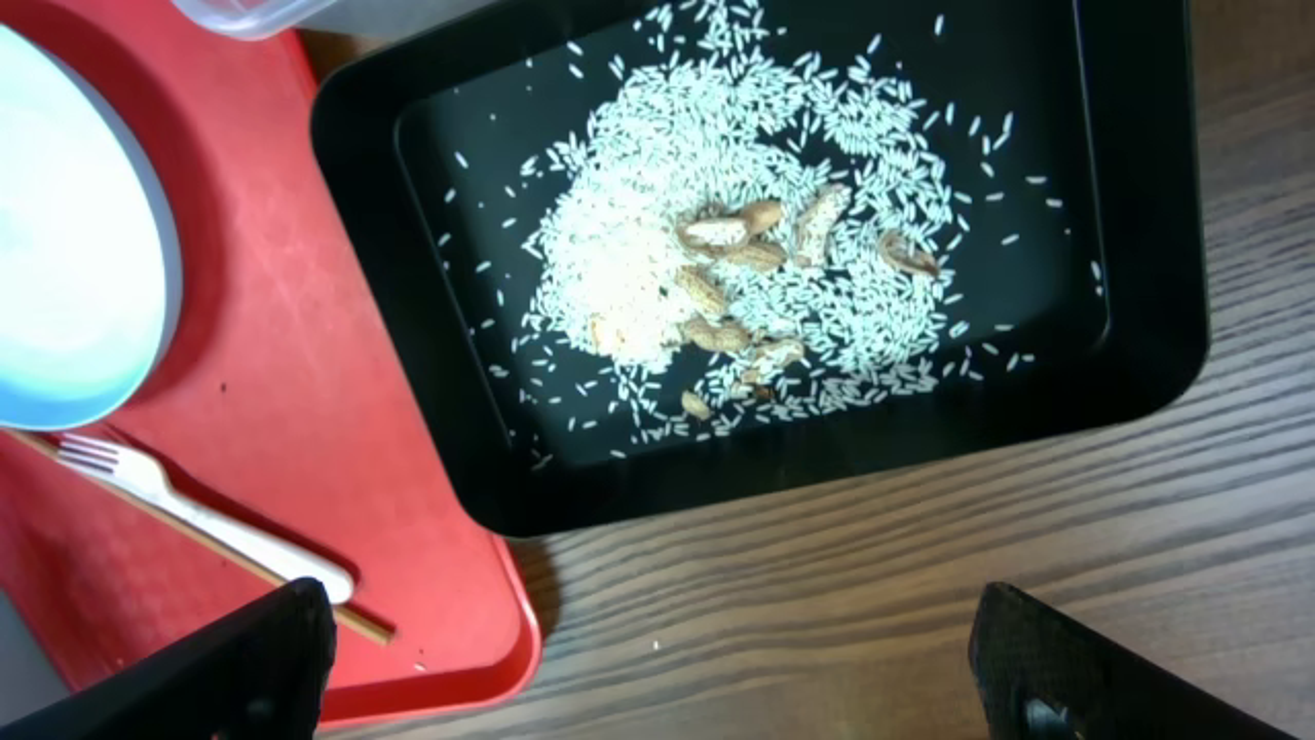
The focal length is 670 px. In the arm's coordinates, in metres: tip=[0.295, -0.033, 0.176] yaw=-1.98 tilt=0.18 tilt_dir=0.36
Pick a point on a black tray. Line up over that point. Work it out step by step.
Black tray: pixel (1079, 64)
Spot straight below the gripper: (709, 324)
Offset right in the image ≈ 0.121 m
Offset up in the image ≈ 0.093 m
Image right, in the arm's axes = (cos(yaw), sin(yaw)) = (cos(-1.98), sin(-1.98)) = (-0.398, -0.917)
Image up, in the arm's axes = (-sin(yaw), cos(yaw)) = (0.917, -0.398)
Move = offset right × image right + offset up × image up = 0.121 × (-0.398, -0.917) + 0.093 × (0.917, -0.398) = (0.037, -0.148) m
New position = tip + move = (0.295, -0.033) + (0.037, -0.148) = (0.332, -0.181) m
Length of the move = √(0.037² + (-0.148)²) = 0.153 m
Lined up before moving (within 0.02 m)? 0.153 ≥ 0.02, so no
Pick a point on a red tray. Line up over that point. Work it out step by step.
Red tray: pixel (272, 408)
Spot straight below the gripper: (709, 324)
Offset right in the image ≈ -0.206 m
Offset up in the image ≈ -0.050 m
Image right, in the arm's axes = (cos(yaw), sin(yaw)) = (cos(-1.98), sin(-1.98)) = (-0.398, -0.917)
Image up, in the arm's axes = (-sin(yaw), cos(yaw)) = (0.917, -0.398)
Move = offset right × image right + offset up × image up = -0.206 × (-0.398, -0.917) + (-0.050) × (0.917, -0.398) = (0.036, 0.209) m
New position = tip + move = (0.295, -0.033) + (0.036, 0.209) = (0.331, 0.176) m
Length of the move = √(0.036² + 0.209²) = 0.212 m
Lined up before moving (within 0.02 m)? 0.212 ≥ 0.02, so no
